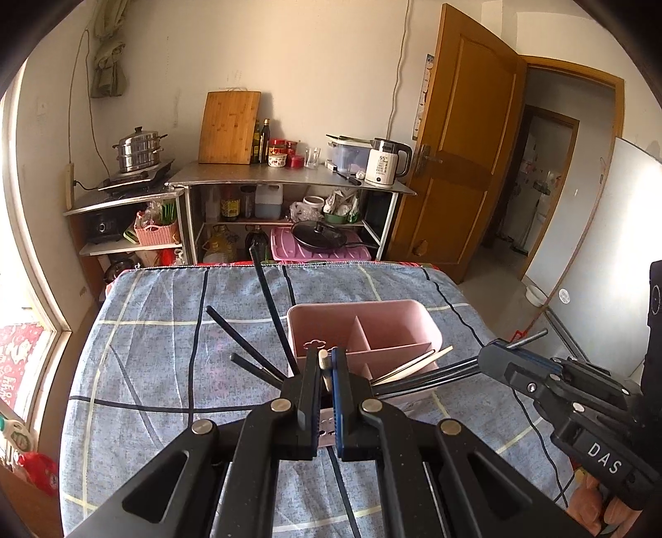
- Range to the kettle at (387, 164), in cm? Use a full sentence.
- The camera is separated from the kettle at (387, 164) by 108.2 cm.
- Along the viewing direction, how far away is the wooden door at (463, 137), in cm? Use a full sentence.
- Relative to the camera, the wooden door at (463, 137) sits at a depth of 113.0 cm.
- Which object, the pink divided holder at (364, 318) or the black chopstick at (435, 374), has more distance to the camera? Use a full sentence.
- When the pink divided holder at (364, 318) and the black chopstick at (435, 374) are compared by camera distance, the farther is the pink divided holder.
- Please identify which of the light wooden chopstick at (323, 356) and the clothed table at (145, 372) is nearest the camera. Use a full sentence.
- Of the two, the light wooden chopstick at (323, 356) and the clothed table at (145, 372), the one nearest the camera is the light wooden chopstick.
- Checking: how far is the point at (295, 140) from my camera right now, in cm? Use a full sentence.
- The z-distance from the camera to the point at (295, 140) is 130.5 cm.
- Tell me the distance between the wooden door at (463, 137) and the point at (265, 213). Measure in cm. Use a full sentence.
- The real-world distance between the wooden door at (463, 137) and the point at (265, 213) is approximately 126.6 cm.
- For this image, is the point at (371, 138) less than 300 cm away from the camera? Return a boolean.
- true
